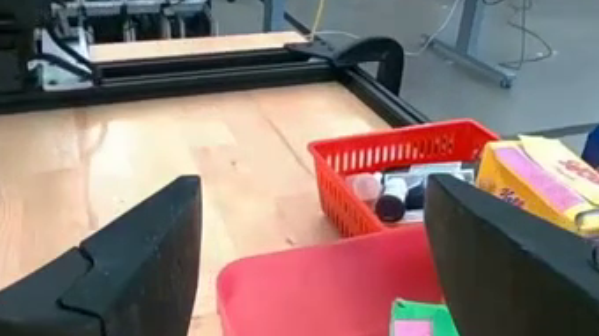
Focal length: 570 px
Would the hand remain short of the yellow box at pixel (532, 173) following a 90 millimetres forward move along its axis? Write 1 for yes and 0 for no.
1
Say whether the arm needs to shift left or right to align with the yellow box.
right
the red tray at pixel (307, 298) less than 120 millimetres from the end effector fingertips
Write 1 for yes and 0 for no.
0
